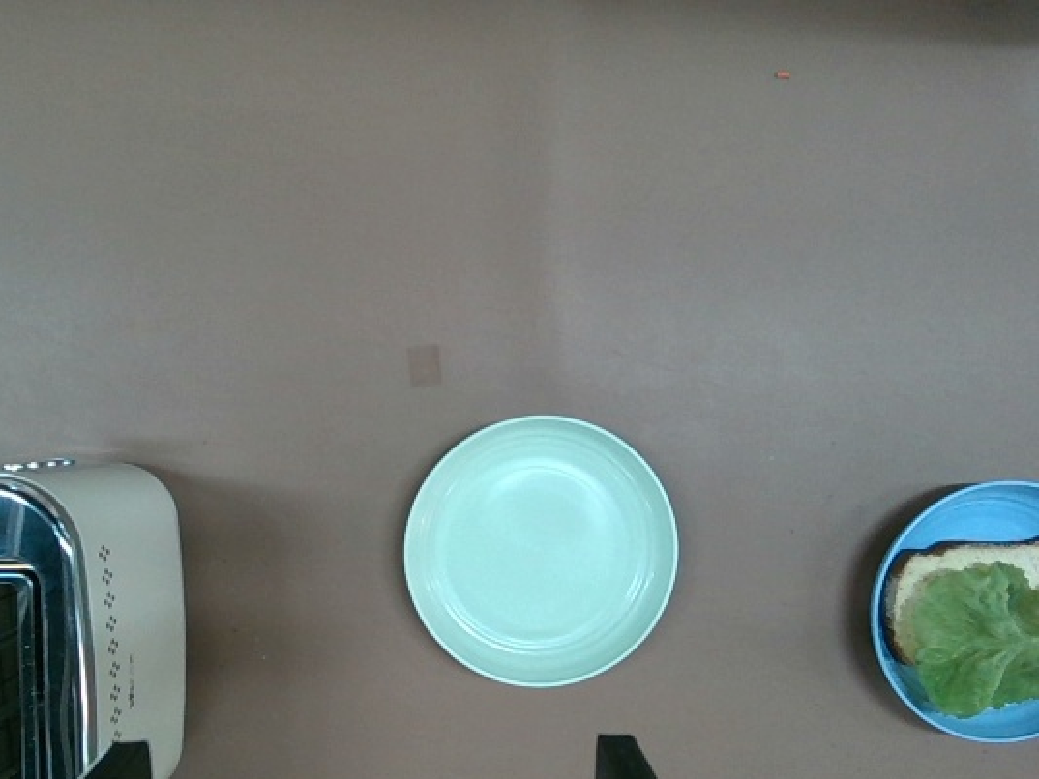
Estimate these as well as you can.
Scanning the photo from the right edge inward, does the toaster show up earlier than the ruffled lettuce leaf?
No

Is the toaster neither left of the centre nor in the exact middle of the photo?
No

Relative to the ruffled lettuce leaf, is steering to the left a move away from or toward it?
Away from

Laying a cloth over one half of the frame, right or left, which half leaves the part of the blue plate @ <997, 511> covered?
Right

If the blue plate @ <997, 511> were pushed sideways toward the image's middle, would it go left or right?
Left

